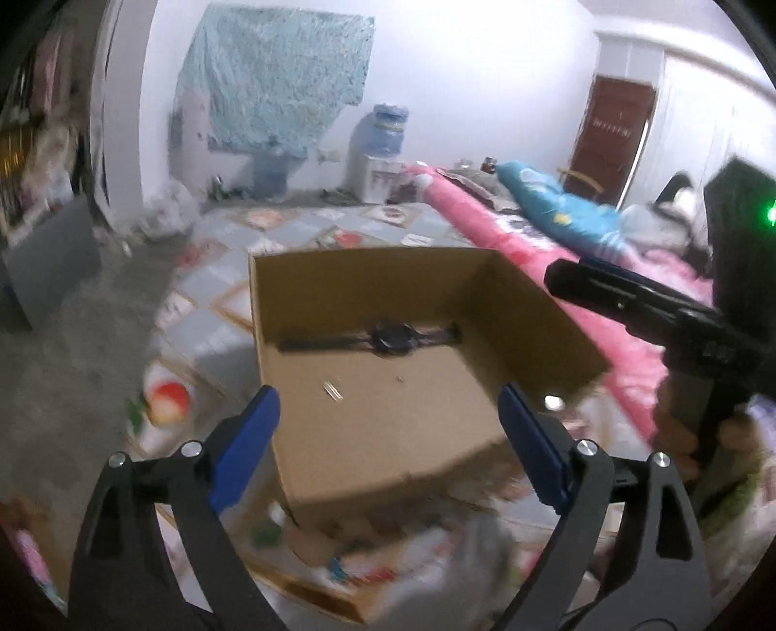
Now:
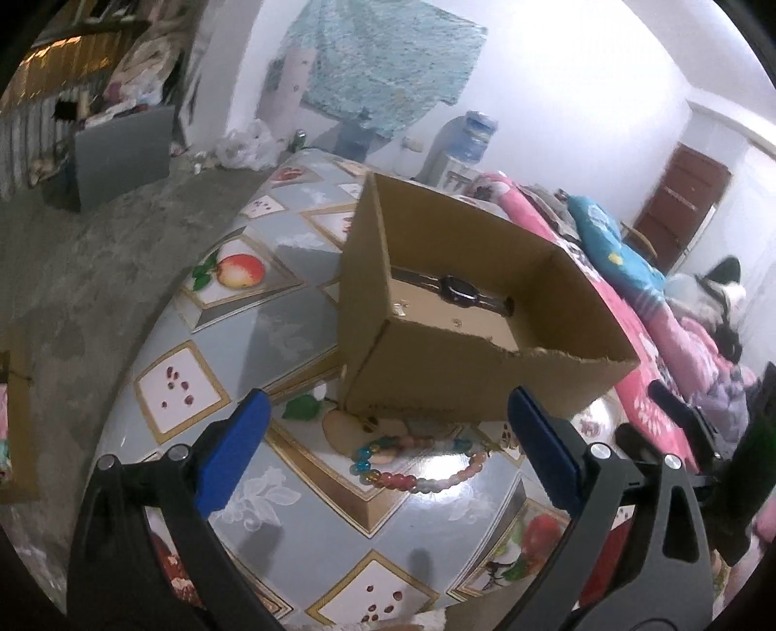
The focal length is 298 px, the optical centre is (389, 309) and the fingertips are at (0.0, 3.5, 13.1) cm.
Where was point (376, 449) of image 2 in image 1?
[345, 554]
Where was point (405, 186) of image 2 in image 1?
[284, 257]
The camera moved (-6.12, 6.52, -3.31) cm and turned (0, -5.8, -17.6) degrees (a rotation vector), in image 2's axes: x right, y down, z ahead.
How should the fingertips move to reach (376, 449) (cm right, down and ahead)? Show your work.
In image 1: (345, 554)
Lens distortion: too large to triangulate
Estimated depth ≈ 20.4 cm
Right of the camera ≈ -1.0 cm
Down from the camera ≈ 10.4 cm
Offset = (right, down, depth) - fingertips = (-1.0, 10.4, 20.4) - (0.0, 3.5, 13.1) = (-1.0, 6.9, 7.3) cm
Would the fingertips close on that exact spot? no
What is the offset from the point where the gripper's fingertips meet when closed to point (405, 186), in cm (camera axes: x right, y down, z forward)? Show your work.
In image 1: (284, 257)
Lens distortion: too large to triangulate
Estimated depth ≈ 31.2 cm
Right of the camera ≈ 1.8 cm
Down from the camera ≈ -13.7 cm
Offset = (right, down, depth) - fingertips = (1.8, -13.7, 31.2) - (0.0, 3.5, 13.1) = (1.8, -17.2, 18.1) cm
Would the fingertips close on that exact spot? no
